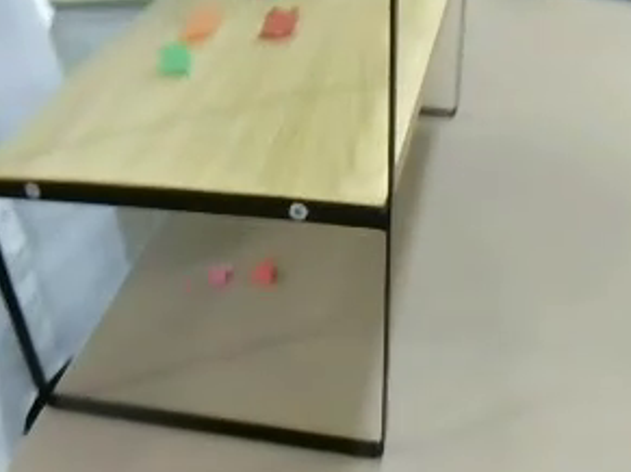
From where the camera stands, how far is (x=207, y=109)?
391mm

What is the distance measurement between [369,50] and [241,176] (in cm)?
14.8

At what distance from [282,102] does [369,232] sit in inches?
7.95

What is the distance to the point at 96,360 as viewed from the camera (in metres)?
0.48

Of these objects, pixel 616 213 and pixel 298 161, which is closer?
pixel 298 161

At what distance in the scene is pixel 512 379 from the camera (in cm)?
45.2

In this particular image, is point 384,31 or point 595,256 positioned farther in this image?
point 595,256

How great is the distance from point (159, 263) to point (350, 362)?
0.17 meters

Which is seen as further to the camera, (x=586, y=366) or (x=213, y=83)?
(x=586, y=366)

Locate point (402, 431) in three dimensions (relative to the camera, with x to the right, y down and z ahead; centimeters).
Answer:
(4.8, 10.8, 42.3)

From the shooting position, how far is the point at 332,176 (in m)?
0.34

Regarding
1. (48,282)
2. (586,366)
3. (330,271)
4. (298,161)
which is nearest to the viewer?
(298,161)

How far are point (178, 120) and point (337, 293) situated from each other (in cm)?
18.8

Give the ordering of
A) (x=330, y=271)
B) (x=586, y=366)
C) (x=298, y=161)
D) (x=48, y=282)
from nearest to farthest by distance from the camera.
(x=298, y=161) → (x=586, y=366) → (x=330, y=271) → (x=48, y=282)

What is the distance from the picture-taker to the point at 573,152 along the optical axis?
66.4cm

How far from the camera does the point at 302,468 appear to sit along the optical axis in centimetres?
40.5

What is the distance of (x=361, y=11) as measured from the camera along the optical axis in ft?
1.63

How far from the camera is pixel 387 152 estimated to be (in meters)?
0.35

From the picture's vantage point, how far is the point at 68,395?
1.477 feet

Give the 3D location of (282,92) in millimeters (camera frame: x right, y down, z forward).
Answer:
(-17, -75, 403)

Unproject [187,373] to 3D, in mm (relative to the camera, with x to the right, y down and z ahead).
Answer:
(-78, 82, 468)

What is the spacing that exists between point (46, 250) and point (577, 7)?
720 millimetres

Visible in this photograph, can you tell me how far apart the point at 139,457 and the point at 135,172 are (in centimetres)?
16.7
